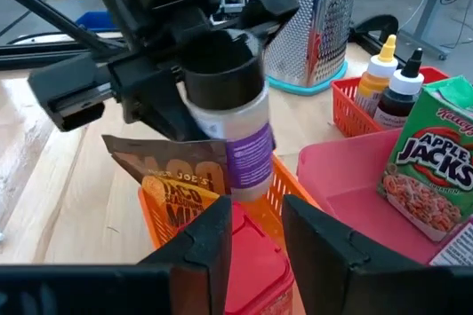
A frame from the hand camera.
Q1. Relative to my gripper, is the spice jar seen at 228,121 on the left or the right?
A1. Left, I think.

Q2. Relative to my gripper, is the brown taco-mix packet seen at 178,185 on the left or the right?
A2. Left, I think.

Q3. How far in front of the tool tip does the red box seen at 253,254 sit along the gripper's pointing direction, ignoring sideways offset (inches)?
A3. Close to 1.3 inches.

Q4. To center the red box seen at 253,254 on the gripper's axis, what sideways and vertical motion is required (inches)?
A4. Shift 0.1 inches right and 2.0 inches down.

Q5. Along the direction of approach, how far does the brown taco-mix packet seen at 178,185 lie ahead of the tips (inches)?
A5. 2.8 inches in the pointing direction.

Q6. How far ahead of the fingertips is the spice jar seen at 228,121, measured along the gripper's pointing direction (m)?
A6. Close to 0.059 meters.

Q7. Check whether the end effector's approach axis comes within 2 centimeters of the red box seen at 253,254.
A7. no

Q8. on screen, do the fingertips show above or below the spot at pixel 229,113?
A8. The fingertips appear below the spot at pixel 229,113 in the camera image.

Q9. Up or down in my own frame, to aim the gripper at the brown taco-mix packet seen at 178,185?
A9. Shift down.

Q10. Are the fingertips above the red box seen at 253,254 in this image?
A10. Yes.

